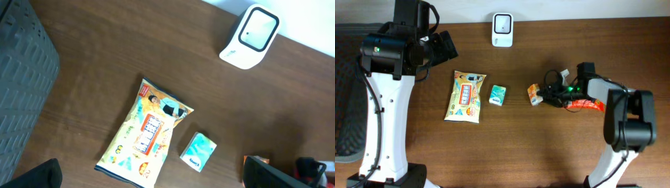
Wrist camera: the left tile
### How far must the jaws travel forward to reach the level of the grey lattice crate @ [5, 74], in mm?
137 mm

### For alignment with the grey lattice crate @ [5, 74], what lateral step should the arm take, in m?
left 0.174 m

